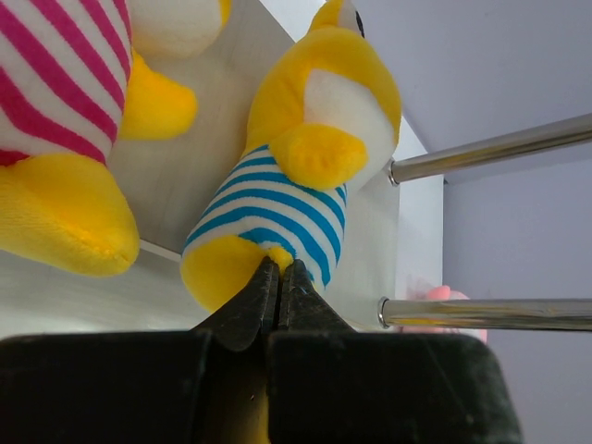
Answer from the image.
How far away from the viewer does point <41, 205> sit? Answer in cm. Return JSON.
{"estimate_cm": 9.0}
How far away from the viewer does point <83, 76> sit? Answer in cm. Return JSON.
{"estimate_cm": 9.8}
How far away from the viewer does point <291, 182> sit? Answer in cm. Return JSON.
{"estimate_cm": 16.3}
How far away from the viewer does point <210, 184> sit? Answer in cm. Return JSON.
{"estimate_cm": 20.4}
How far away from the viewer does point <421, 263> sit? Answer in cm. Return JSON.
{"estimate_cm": 62.3}
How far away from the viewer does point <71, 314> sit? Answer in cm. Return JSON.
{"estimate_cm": 19.8}
